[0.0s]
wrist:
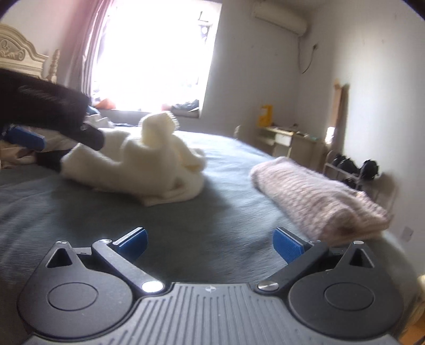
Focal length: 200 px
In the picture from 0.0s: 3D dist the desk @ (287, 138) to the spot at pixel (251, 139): 2.2 ft
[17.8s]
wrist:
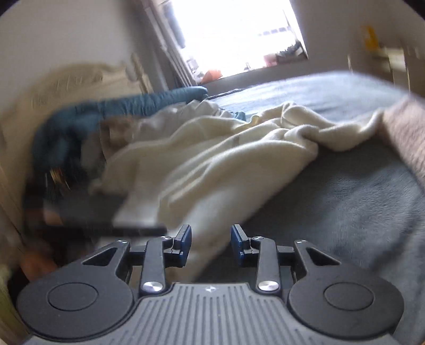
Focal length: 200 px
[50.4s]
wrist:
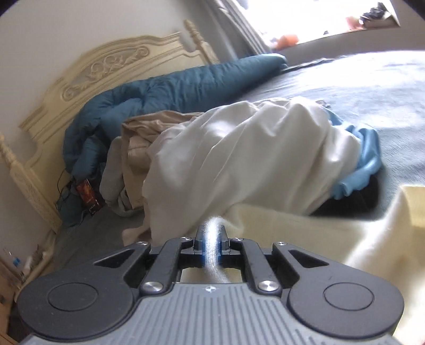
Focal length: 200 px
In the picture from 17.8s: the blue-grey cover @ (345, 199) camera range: 0.7 ft
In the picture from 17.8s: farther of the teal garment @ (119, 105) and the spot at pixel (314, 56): the spot at pixel (314, 56)
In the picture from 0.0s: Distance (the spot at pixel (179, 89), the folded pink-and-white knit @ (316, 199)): 9.2 ft
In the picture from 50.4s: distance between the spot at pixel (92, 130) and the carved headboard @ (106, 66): 2.0 ft
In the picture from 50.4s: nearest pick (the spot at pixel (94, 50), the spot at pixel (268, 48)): the spot at pixel (94, 50)
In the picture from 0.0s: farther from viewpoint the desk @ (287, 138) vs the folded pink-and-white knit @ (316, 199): the desk
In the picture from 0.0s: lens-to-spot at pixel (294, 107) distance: 7.4 ft
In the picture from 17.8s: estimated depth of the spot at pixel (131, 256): 0.3 ft
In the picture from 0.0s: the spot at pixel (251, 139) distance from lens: 7.6 ft
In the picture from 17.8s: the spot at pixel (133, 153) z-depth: 1.5 ft
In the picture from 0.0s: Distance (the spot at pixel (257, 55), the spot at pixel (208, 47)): 2.1 ft
